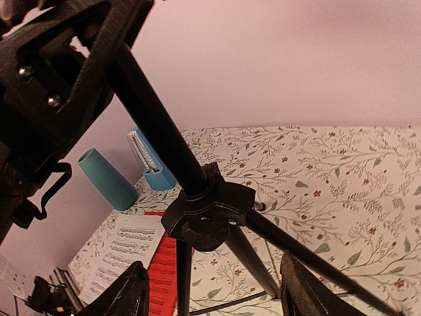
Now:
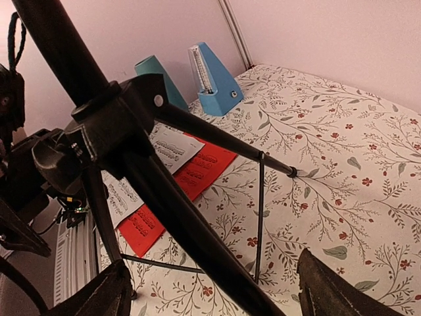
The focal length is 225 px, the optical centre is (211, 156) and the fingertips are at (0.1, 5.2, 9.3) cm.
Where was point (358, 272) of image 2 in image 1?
[344, 253]
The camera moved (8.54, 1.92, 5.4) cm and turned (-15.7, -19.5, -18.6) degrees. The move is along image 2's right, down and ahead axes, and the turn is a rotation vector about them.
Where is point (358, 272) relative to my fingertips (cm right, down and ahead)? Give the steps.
Match in image 1: (344, 253)
Lens distortion: too large to triangulate
Depth: about 20.7 cm
Right of the camera: about 17.8 cm
Down from the camera: about 14.0 cm
From the fingertips = (right, down, depth) - fingertips = (17.8, 14.0, 20.7) - (0.1, 5.2, 9.3) = (17.7, 8.8, 11.4) cm
Would the fingertips close on that exact spot? no
